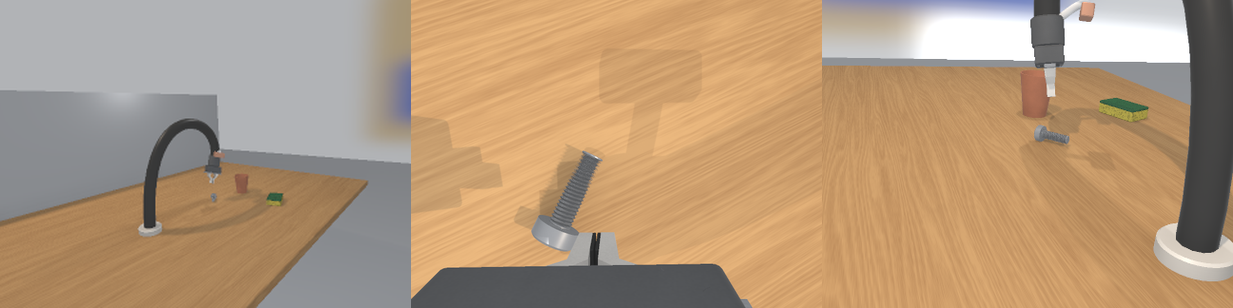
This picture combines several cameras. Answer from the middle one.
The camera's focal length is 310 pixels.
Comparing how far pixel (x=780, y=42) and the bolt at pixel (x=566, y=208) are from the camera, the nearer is the bolt at pixel (x=566, y=208).
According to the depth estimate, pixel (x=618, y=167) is 23.4 cm from the camera.
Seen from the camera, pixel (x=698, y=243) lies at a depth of 25.3 cm.
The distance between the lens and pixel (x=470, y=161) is 20.8 cm.
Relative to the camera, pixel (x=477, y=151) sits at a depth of 20.9 cm.
